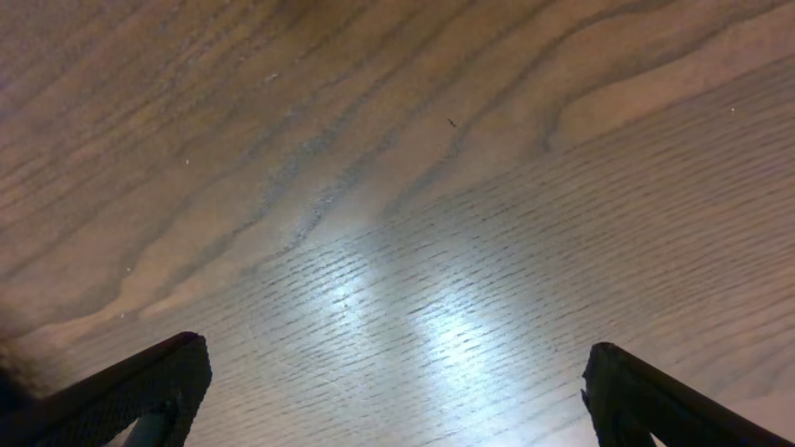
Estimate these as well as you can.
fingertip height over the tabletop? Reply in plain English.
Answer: To bring its tips level with the tabletop, the hand must descend 9.9 centimetres.
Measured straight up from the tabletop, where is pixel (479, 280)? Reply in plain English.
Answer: Pixel (479, 280) is 0.0 centimetres above the tabletop.
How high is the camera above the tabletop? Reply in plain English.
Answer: The camera is 17.3 centimetres above the tabletop.
